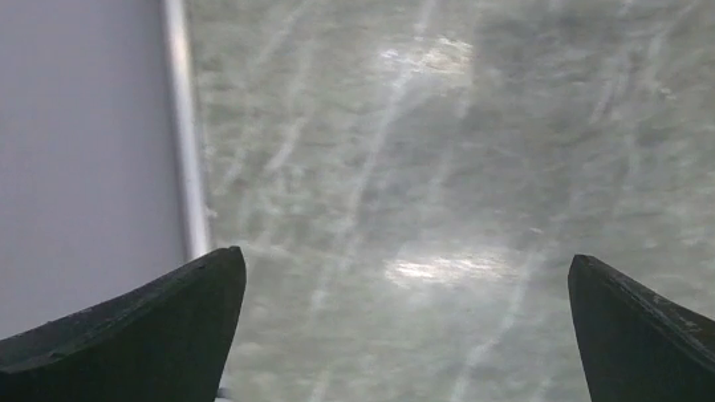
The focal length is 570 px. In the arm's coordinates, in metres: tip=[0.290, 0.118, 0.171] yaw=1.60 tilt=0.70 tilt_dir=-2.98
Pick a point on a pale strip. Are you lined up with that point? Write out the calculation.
Pale strip: at (179, 74)
Where the gripper would land if it went straight down: (452, 172)
Error right in the picture ≈ -0.152 m
Error up in the picture ≈ 0.050 m
Picture right, in the arm's axes = (cos(yaw), sin(yaw)) = (cos(1.60), sin(1.60)) = (-0.029, 1.000)
Picture up, in the arm's axes = (-sin(yaw), cos(yaw)) = (-1.000, -0.029)
Move = error right · picture right + error up · picture up = -0.152 · (-0.029, 1.000) + 0.050 · (-1.000, -0.029) = (-0.046, -0.153) m
New position = tip + move = (0.290, 0.118) + (-0.046, -0.153) = (0.244, -0.035) m
Distance to move = √((-0.046)² + (-0.153)²) = 0.160 m
Lined up (within 0.02 m)? 0.160 ≥ 0.02, so no
